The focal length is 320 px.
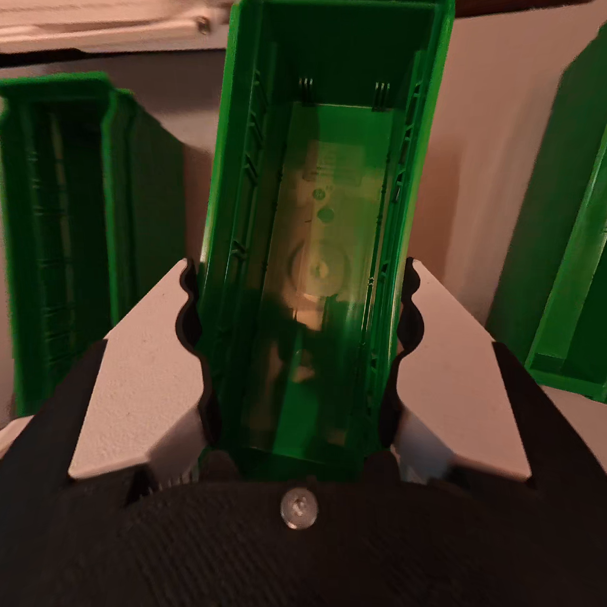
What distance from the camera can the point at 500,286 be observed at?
1.038 ft

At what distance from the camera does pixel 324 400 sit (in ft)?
0.730

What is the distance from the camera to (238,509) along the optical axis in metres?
0.051

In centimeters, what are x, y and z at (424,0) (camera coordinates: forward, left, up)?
(15.2, -6.1, 15.3)

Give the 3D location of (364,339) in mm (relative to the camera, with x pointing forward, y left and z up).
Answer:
(206, -39, -22)

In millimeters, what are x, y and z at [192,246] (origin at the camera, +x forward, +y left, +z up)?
(367, 130, 68)

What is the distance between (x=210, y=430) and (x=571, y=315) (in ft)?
1.224

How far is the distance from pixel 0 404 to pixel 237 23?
57.7cm

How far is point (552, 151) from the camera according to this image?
0.267 metres

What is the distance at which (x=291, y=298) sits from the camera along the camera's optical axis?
22.8 cm

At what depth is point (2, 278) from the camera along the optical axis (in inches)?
16.44

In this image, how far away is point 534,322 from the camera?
0.238m

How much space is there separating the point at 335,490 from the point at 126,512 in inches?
1.29

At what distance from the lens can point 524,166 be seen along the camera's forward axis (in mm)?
300

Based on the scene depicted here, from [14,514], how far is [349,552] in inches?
2.12

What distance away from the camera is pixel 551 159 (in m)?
0.266
